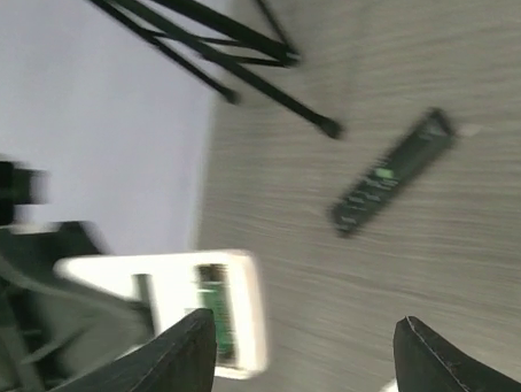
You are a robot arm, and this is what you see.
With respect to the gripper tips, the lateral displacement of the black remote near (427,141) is 10 cm right.
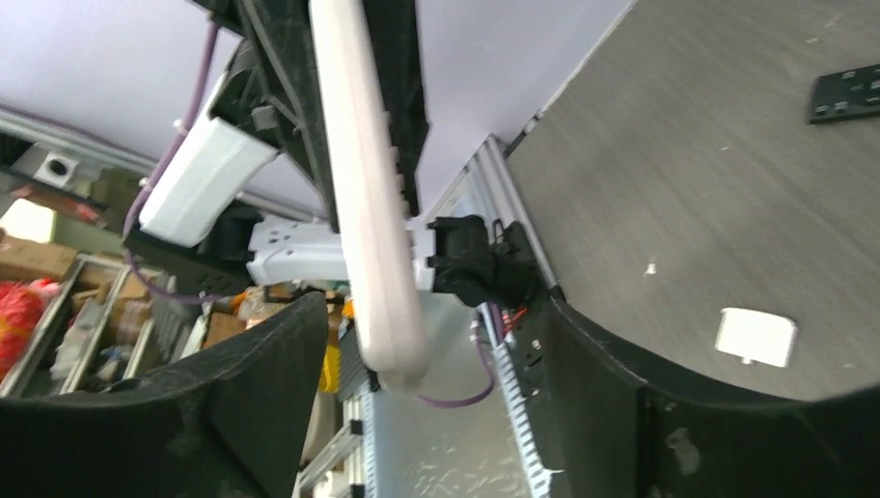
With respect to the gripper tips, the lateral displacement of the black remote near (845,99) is 30 cm right.
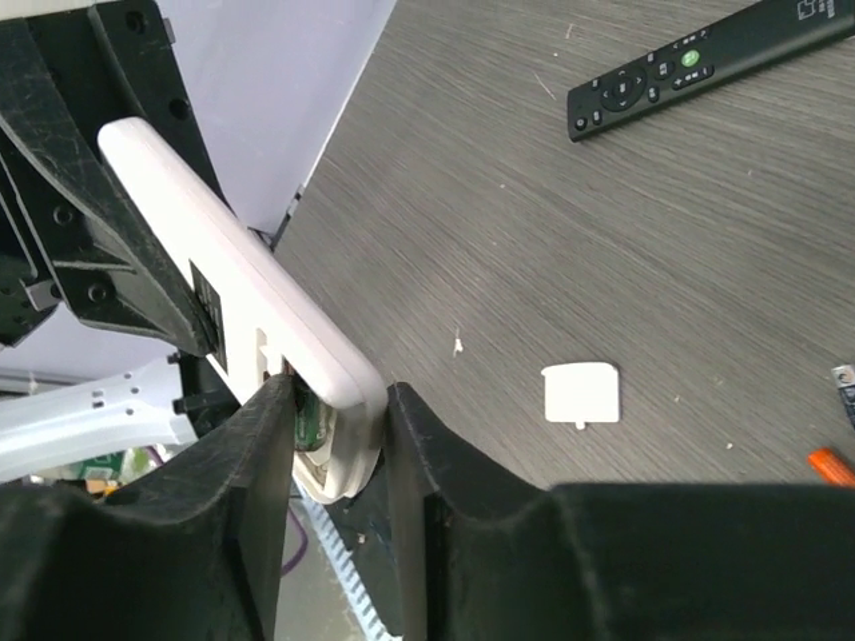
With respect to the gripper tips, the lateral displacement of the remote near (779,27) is 23 cm right.
